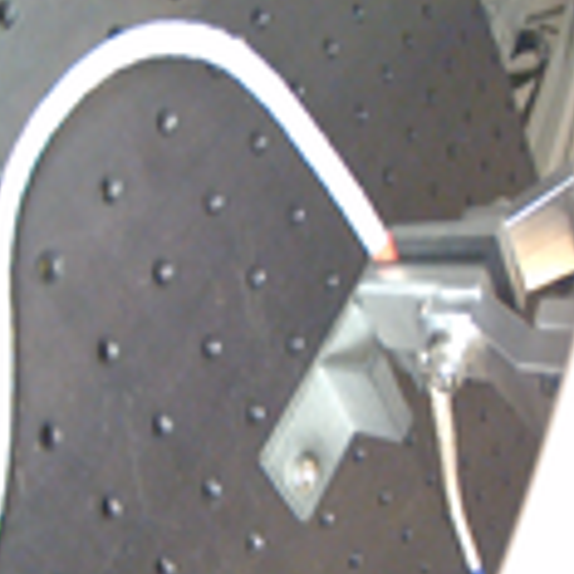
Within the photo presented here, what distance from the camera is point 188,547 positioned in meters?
0.157

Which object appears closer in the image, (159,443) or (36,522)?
(36,522)

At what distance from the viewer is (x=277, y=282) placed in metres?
0.180

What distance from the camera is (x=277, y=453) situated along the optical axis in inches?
6.92

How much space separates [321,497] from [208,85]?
12.0 cm

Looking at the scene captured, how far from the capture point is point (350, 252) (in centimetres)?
20.3

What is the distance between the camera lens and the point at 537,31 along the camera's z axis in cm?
56.6

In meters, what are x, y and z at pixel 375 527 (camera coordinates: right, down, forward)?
(0.038, 0.077, 0.213)

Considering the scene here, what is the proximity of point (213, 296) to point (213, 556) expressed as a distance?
0.064 metres

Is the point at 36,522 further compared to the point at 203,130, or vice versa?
the point at 203,130

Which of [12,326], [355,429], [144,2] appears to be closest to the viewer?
[12,326]

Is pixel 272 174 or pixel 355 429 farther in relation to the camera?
pixel 355 429

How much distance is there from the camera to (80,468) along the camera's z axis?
135 mm

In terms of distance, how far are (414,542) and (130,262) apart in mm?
167

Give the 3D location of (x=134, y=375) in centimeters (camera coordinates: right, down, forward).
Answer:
(-4.4, 1.9, 14.7)

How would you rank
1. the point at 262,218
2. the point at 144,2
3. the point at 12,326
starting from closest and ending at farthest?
the point at 12,326
the point at 144,2
the point at 262,218

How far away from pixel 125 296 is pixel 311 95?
0.092 metres

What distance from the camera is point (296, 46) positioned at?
7.37 inches

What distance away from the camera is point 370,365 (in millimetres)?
171

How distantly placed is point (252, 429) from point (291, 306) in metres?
0.035

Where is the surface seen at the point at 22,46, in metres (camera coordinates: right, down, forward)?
(-0.072, -0.049, 0.125)

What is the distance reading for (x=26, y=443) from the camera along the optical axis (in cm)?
12.6
